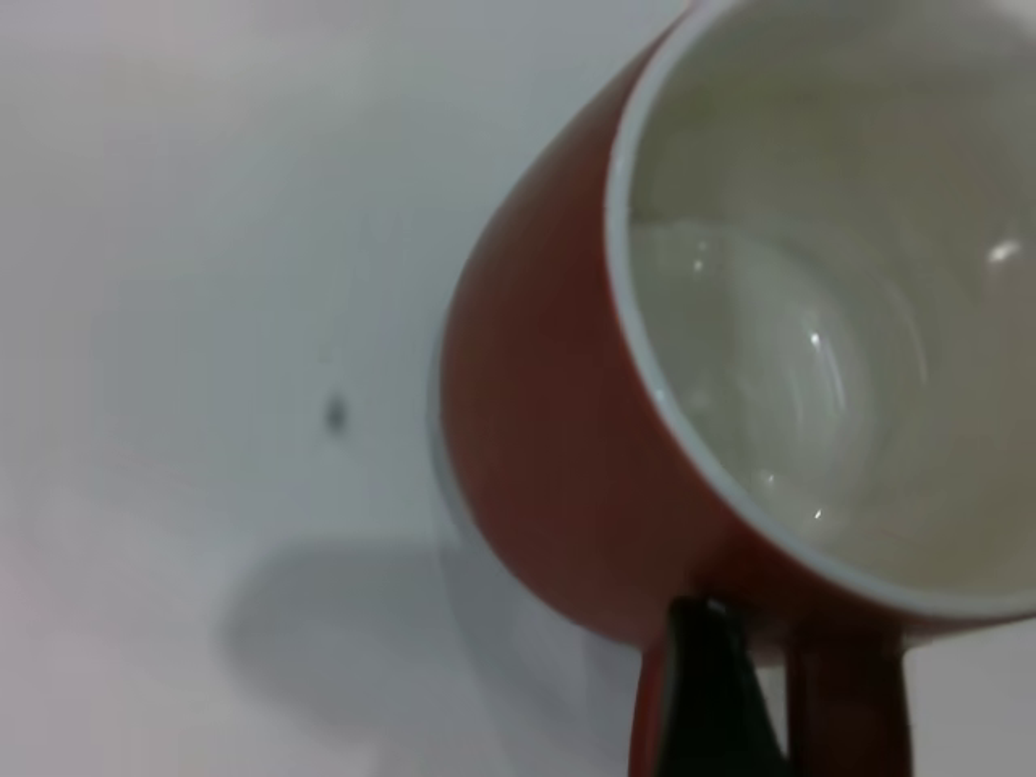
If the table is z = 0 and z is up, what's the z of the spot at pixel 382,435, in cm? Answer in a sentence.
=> It's 0.0 centimeters up.
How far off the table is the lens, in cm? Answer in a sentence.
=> It's 18.5 centimeters up.
